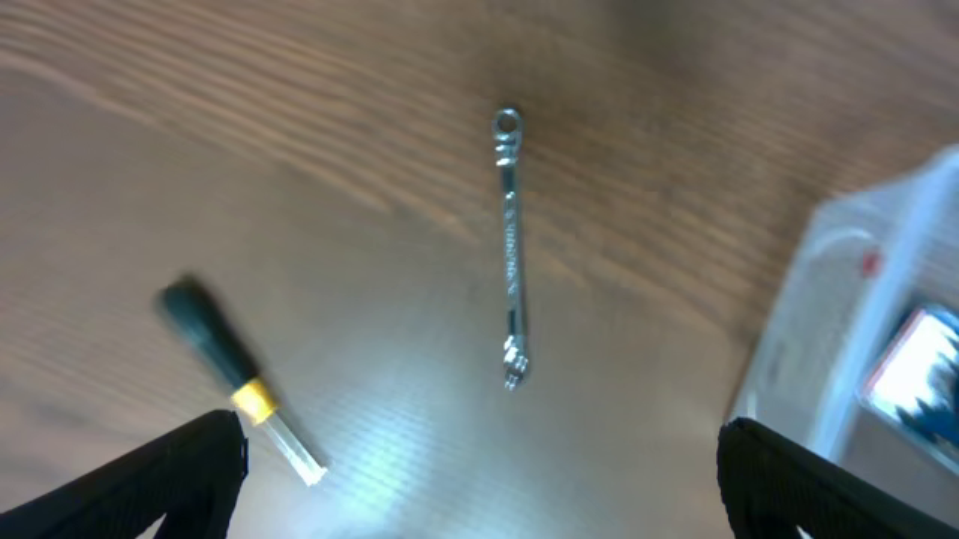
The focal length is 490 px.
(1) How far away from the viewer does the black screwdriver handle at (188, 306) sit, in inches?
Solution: 11.3 inches.
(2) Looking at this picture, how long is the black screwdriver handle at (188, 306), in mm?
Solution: 74 millimetres.
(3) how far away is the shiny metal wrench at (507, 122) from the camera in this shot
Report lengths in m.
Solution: 0.299 metres.
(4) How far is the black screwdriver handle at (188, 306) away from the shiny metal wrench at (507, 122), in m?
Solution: 0.222 metres.
